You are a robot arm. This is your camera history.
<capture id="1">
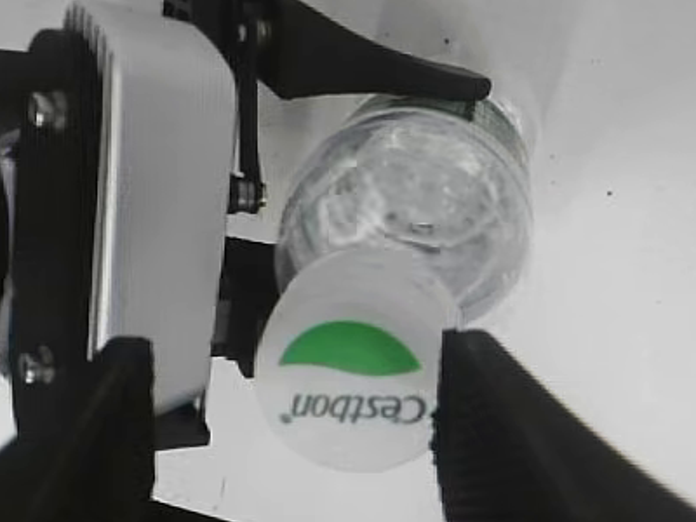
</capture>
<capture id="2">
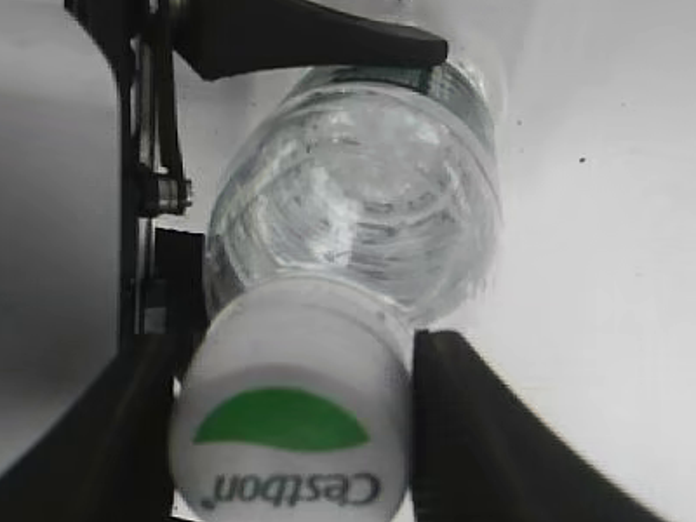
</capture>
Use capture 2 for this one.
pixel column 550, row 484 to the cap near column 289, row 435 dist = 3cm
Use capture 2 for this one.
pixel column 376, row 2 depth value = 25cm
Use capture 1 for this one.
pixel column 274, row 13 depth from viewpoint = 21cm
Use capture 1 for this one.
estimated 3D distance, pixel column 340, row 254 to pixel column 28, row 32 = 22cm
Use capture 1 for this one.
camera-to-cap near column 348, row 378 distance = 13cm
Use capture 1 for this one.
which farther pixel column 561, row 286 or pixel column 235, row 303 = pixel column 561, row 286
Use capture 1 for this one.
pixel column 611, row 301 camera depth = 30cm
